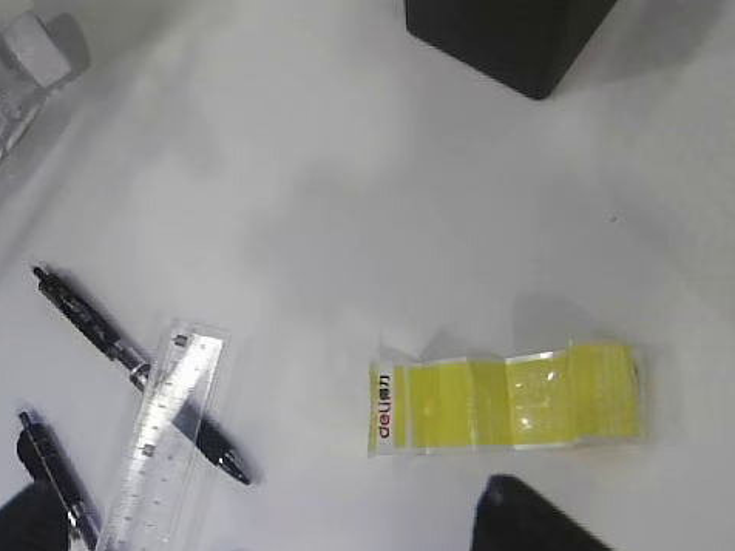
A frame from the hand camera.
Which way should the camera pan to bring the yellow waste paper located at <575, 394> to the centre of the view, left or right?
right
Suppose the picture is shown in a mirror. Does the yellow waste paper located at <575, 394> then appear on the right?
no
